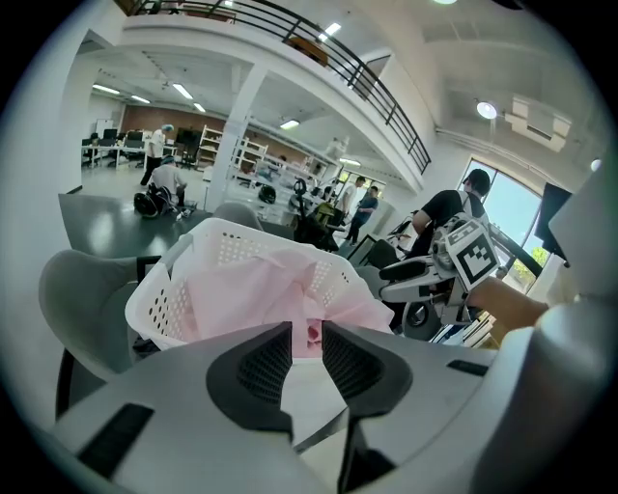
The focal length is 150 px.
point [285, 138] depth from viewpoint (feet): 7.4
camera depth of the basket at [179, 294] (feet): 0.6
